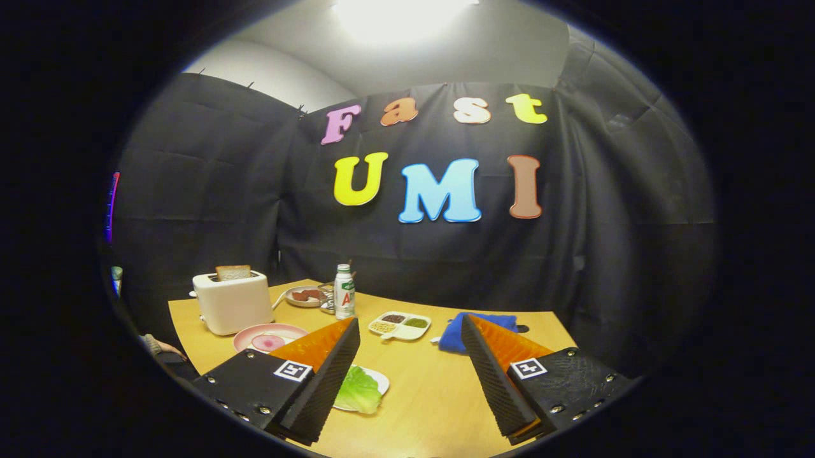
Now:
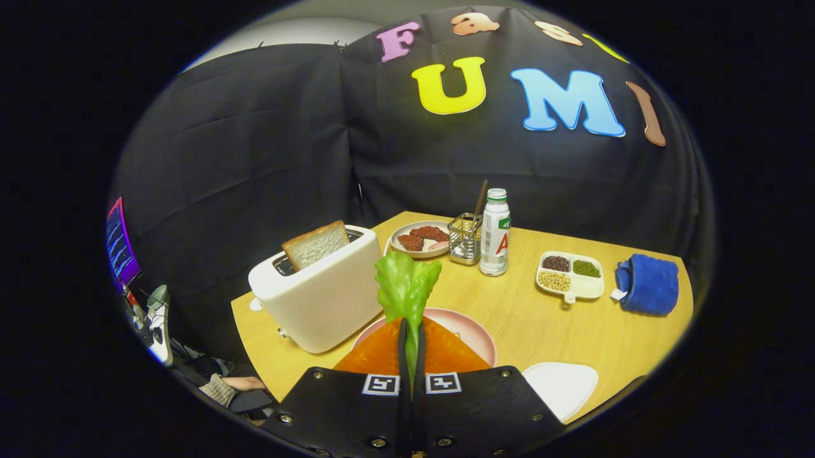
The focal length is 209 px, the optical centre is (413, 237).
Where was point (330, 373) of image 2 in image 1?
on the gripper
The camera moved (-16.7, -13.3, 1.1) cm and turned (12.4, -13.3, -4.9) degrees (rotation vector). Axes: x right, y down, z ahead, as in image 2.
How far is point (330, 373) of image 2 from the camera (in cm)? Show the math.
In image 1: it moves with the camera, so can't triangulate
Estimated depth ≈ 6.3 cm
